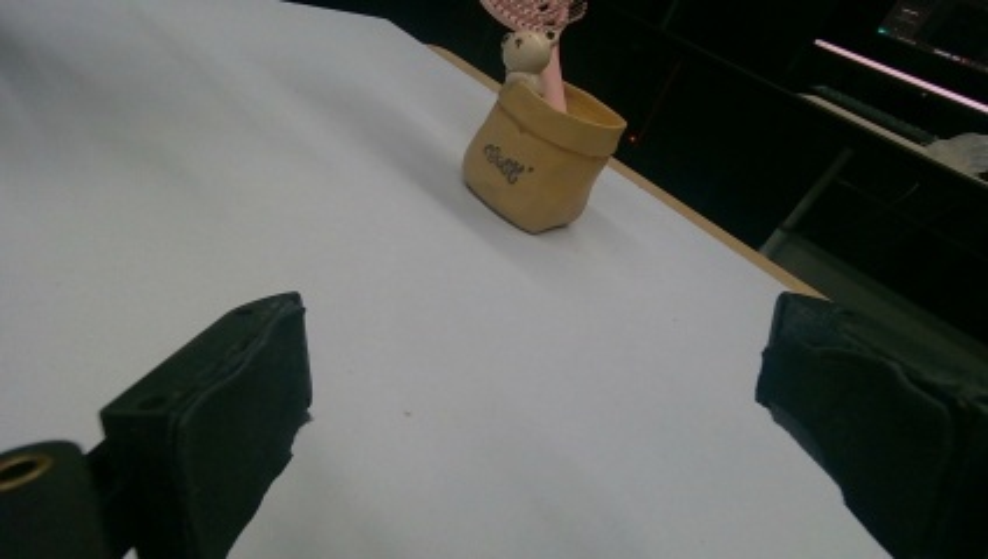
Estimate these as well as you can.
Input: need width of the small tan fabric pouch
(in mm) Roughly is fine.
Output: About 76 mm
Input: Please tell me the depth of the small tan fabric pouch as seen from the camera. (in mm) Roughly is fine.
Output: About 290 mm
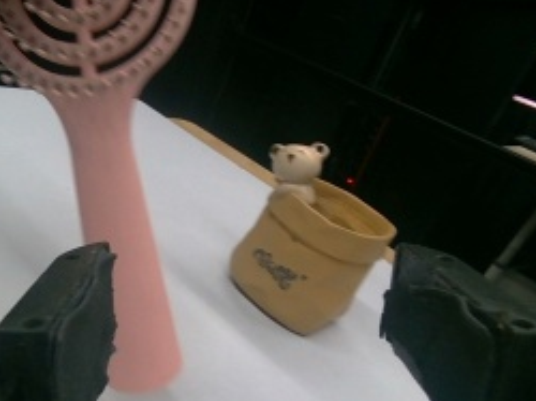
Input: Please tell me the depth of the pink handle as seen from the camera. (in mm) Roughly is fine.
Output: About 186 mm
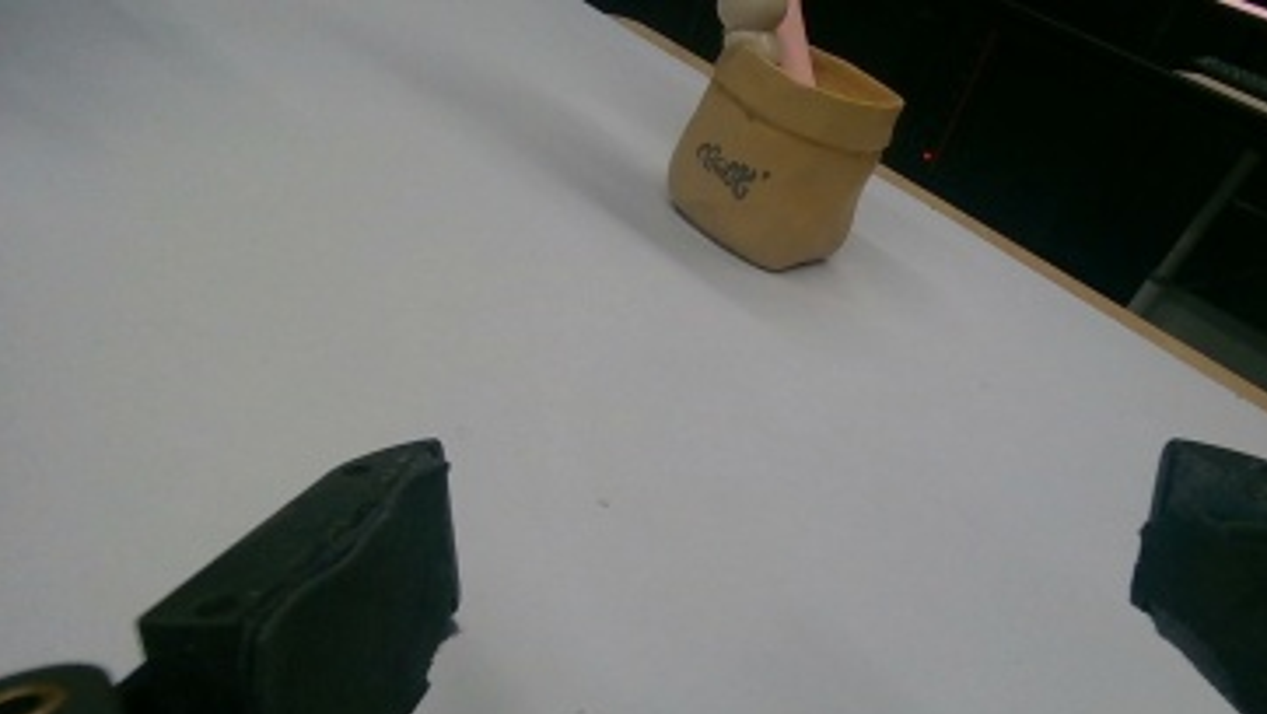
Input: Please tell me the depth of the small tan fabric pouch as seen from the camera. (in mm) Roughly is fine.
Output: About 297 mm
